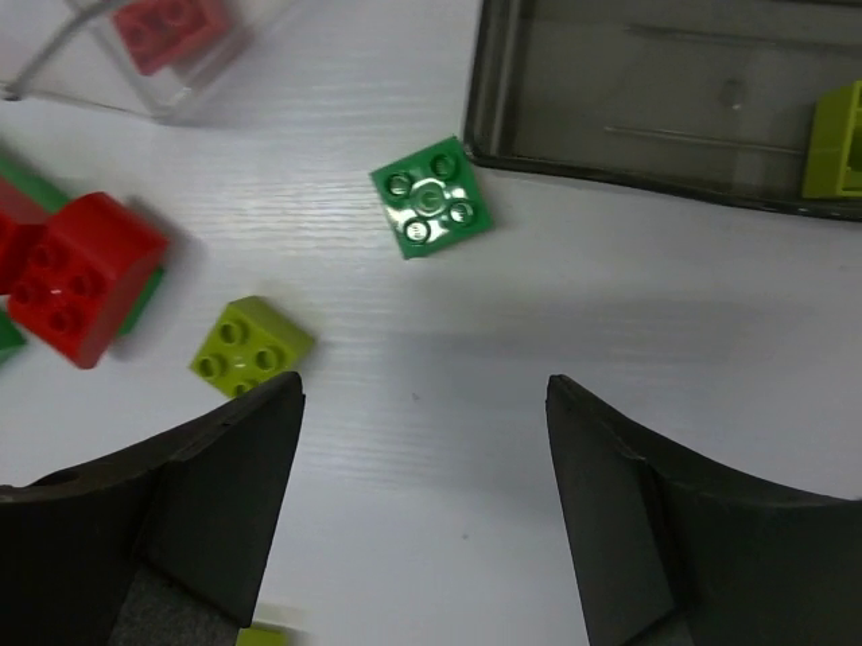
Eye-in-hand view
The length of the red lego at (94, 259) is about 56 millimeters.
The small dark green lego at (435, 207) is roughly 32 millimeters across.
